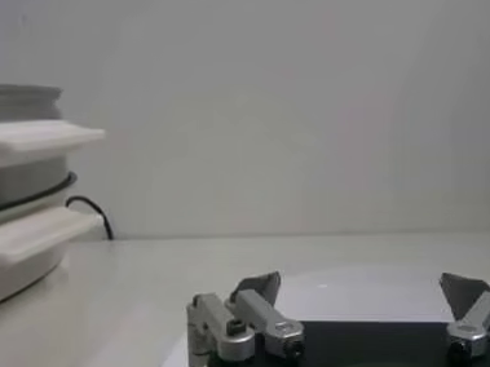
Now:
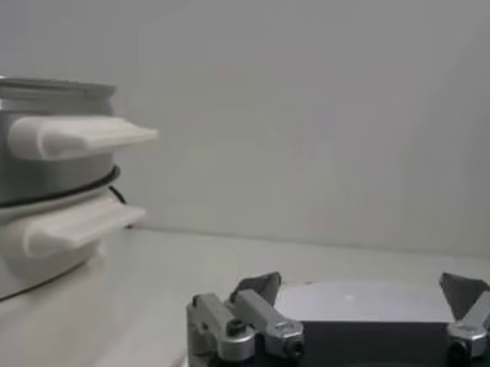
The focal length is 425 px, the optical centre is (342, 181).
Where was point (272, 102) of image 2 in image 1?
[241, 94]
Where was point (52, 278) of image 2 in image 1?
[5, 298]
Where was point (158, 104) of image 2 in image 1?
[124, 107]
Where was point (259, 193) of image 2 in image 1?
[239, 189]
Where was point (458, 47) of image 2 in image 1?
[428, 16]
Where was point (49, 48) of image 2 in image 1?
[3, 61]
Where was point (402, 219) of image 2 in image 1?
[389, 200]
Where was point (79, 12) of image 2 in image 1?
[29, 20]
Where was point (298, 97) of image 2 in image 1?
[268, 85]
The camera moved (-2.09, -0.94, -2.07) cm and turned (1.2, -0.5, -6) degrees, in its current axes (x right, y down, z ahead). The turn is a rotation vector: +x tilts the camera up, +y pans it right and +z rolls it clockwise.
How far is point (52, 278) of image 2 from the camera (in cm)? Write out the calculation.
Match in image 1: (5, 298)
Lens distortion: small
With the camera's turn undone = (5, 298) rotated by (-1.2, 0.5, 6) degrees = (-1, 271)
Shift in x = -1 - 52 = -53 px
Pixels from centre = -1 - 342 = -343 px
Depth = (focal length × move right - pixels from centre × move ahead) / shift = (425 × (-2.09) - (-343) × (-2.07)) / (-53) = (-888.25 - 710.01) / (-53) = -1598.26 / (-53) = 30.2 cm
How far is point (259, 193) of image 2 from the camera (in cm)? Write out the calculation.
Match in image 1: (239, 189)
Lens distortion: small
With the camera's turn undone = (239, 189) rotated by (-1.2, 0.5, 6) degrees = (242, 187)
Shift in x = 242 - 259 = -17 px
Pixels from centre = 242 - 342 = -100 px
Depth = (focal length × move right - pixels from centre × move ahead) / shift = (425 × (-2.09) - (-100) × (-2.07)) / (-17) = (-888.25 - 207) / (-17) = -1095.25 / (-17) = 64.4 cm
